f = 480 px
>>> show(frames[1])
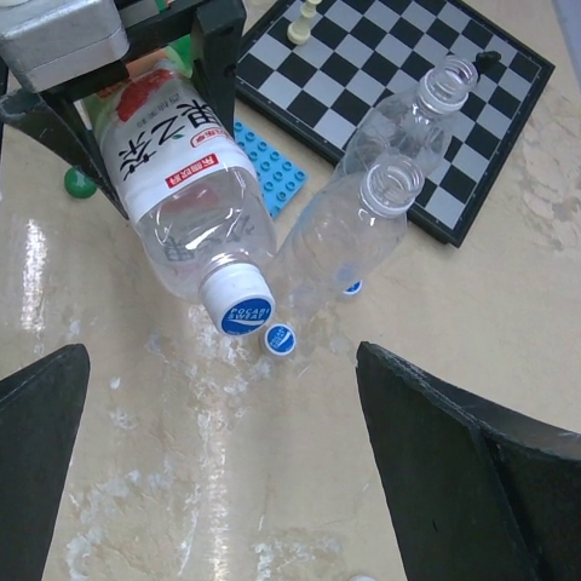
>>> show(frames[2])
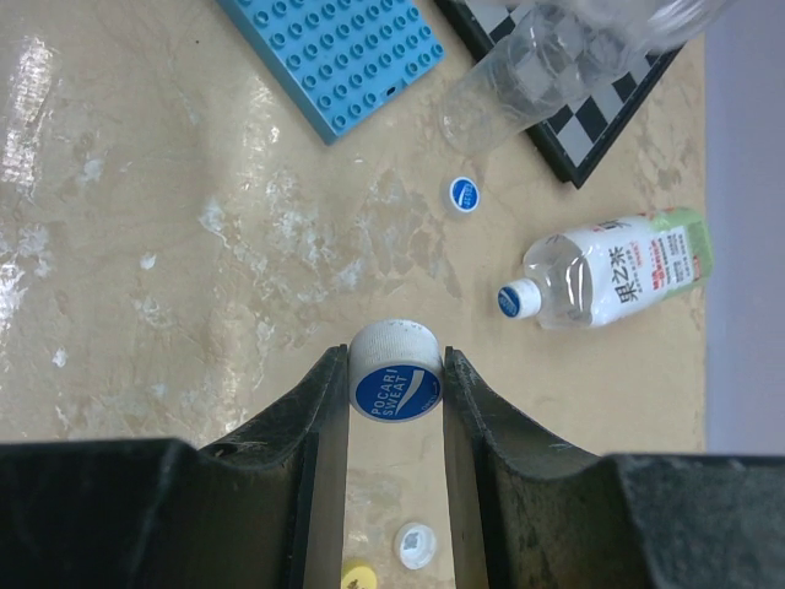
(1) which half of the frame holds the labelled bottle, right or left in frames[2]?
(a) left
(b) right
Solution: b
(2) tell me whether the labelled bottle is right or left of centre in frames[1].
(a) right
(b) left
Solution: b
